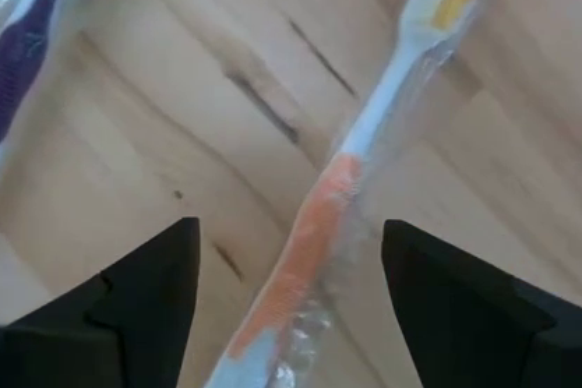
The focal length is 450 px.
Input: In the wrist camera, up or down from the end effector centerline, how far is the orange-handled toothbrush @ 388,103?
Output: up: 1.0 inches
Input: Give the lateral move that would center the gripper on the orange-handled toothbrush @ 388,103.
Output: right: 1.1 inches
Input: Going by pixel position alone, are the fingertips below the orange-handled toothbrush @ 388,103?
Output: yes
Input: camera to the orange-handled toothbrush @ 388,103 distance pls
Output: around 4.8 inches
